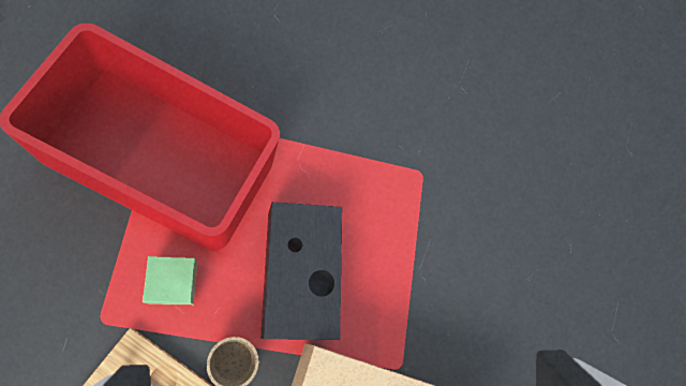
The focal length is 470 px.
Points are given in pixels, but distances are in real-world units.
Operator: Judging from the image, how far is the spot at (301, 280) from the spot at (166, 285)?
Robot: 12.4 cm
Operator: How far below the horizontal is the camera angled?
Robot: 70 deg
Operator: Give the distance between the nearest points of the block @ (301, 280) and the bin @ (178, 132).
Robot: 2.1 cm
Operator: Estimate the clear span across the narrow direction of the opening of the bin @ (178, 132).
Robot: 11.1 cm
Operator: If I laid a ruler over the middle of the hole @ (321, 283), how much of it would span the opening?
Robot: 2.6 cm
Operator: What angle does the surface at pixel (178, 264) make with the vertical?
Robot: 90 deg
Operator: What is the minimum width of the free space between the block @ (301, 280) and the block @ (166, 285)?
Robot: 6.8 cm
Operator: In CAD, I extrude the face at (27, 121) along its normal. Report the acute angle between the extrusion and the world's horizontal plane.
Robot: 0 deg
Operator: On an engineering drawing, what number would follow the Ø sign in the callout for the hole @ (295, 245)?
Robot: 1.5 cm
